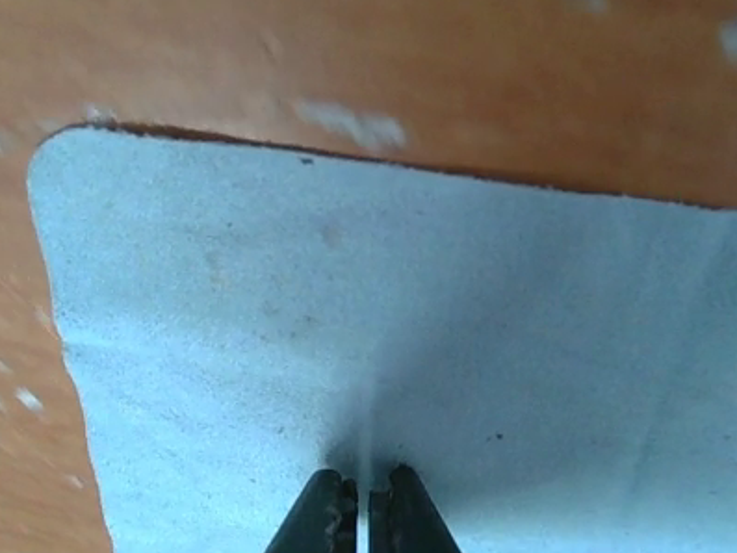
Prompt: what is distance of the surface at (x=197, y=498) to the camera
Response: About 4.2 in

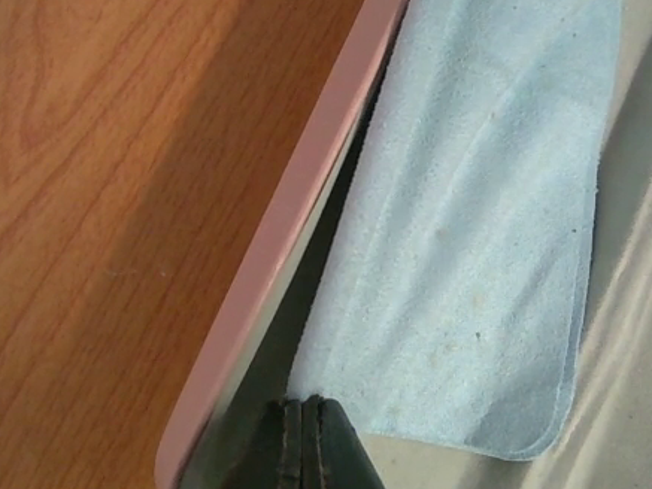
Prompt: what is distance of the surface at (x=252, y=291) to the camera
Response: About 3.6 in

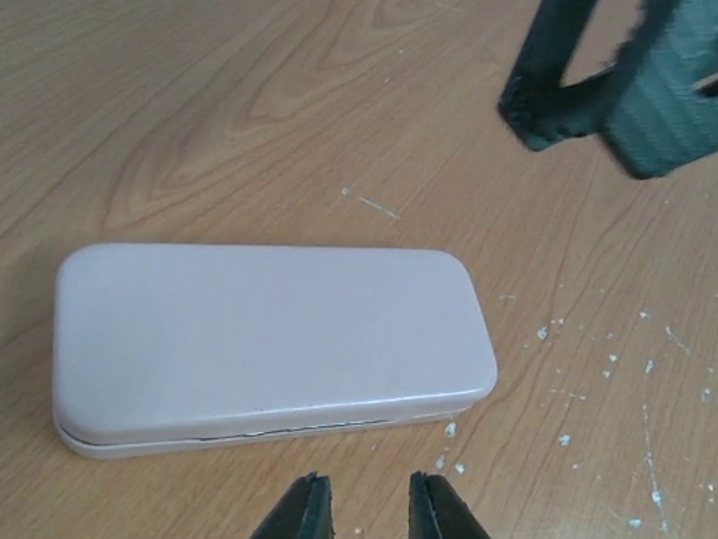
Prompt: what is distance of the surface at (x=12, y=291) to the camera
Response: About 8.4 in

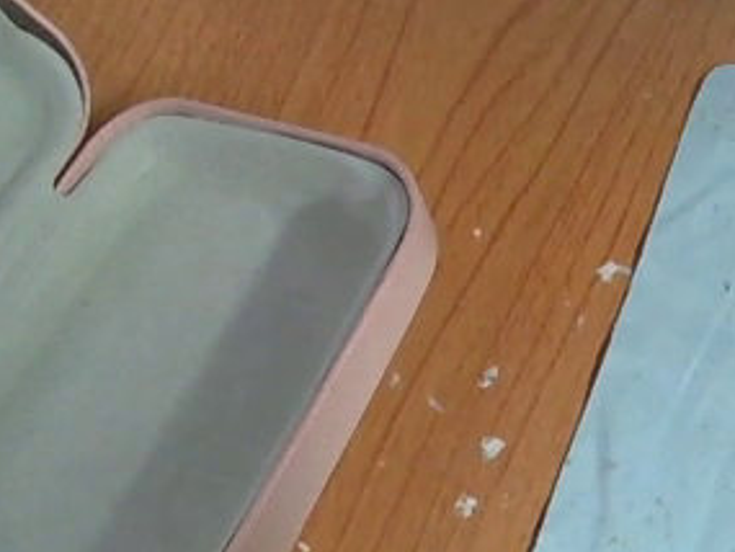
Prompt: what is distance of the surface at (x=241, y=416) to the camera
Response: About 6.2 in

